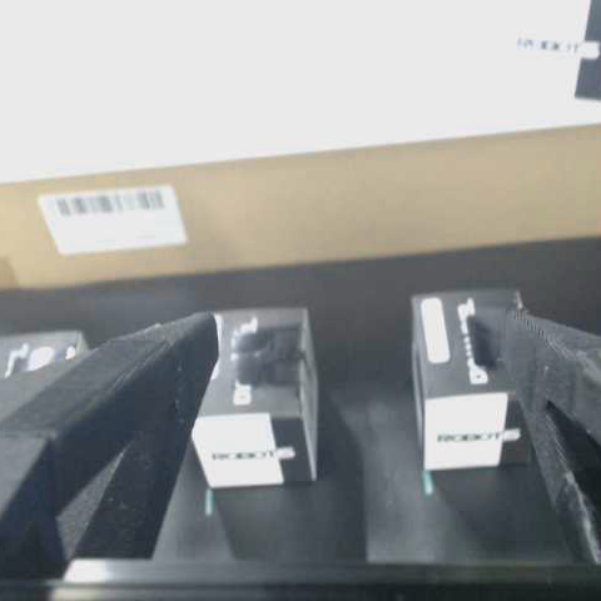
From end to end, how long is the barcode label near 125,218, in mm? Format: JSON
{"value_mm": 69}
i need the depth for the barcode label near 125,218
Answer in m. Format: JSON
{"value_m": 0.431}
